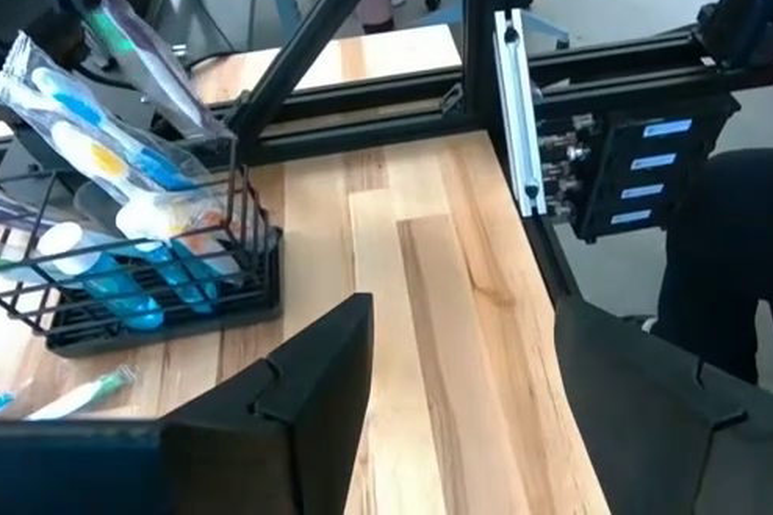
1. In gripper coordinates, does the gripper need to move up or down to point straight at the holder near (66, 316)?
Down.
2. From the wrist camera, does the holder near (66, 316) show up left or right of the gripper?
Left.
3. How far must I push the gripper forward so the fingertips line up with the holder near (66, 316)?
Approximately 19.1 centimetres.
